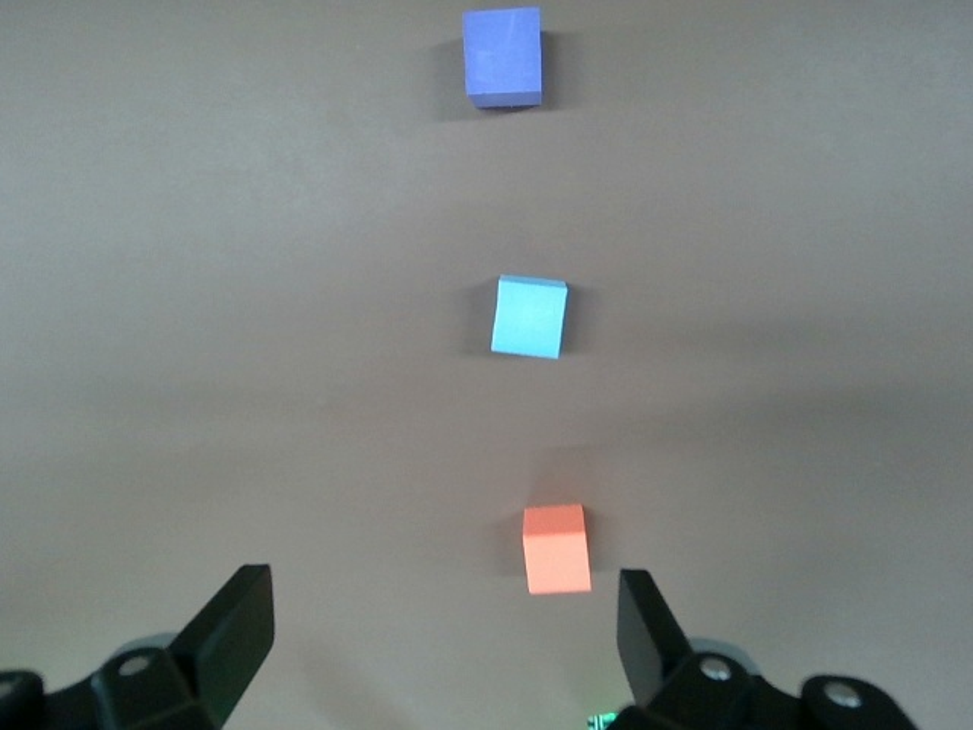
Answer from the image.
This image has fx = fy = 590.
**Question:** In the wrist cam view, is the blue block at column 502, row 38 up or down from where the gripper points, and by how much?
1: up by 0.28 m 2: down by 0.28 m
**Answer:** 1: up by 0.28 m

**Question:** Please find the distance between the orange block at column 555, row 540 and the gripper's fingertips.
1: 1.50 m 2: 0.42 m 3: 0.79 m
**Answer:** 2: 0.42 m

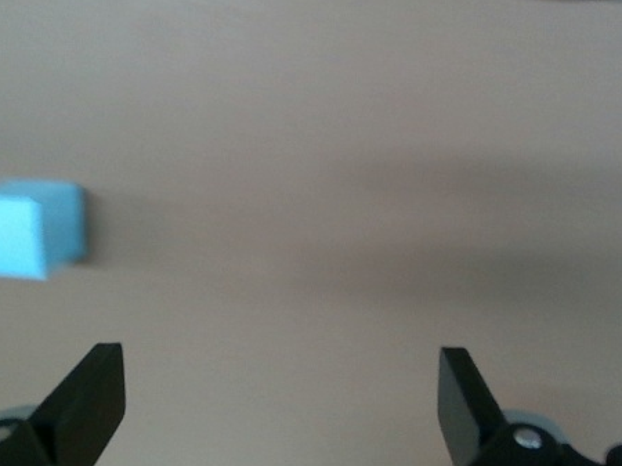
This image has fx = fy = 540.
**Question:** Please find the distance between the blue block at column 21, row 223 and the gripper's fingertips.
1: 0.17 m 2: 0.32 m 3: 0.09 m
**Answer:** 2: 0.32 m

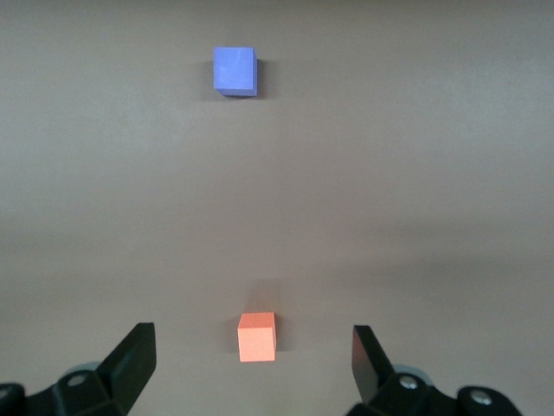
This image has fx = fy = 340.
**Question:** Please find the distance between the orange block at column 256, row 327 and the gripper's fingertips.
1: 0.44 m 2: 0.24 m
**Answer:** 1: 0.44 m

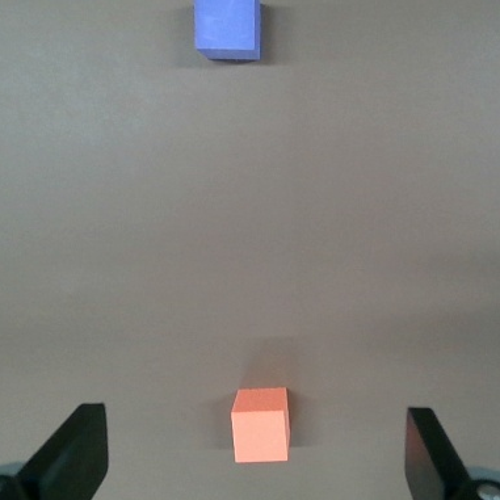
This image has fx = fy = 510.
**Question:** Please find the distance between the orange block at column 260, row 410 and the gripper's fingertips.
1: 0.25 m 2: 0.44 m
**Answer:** 2: 0.44 m

